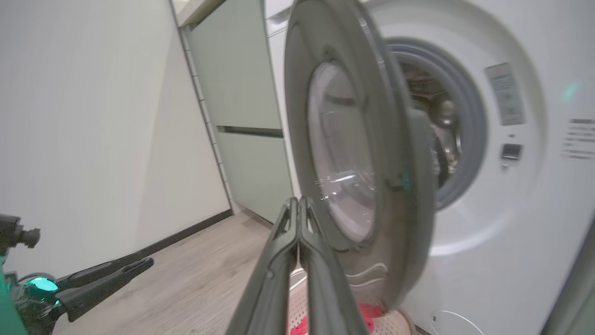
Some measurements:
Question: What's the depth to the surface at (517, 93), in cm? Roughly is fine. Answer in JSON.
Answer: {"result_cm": 29}

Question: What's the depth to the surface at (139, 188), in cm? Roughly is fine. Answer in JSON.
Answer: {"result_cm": 107}

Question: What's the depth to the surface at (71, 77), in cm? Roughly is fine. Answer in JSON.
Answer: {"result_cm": 85}

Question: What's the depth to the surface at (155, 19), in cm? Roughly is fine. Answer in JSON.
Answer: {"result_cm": 97}

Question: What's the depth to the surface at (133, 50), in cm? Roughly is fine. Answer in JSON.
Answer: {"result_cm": 95}

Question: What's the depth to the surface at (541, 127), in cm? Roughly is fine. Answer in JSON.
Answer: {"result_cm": 28}

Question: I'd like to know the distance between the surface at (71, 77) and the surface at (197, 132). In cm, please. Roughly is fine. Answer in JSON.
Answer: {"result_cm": 52}

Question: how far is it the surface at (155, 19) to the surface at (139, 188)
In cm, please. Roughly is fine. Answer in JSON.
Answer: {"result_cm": 76}

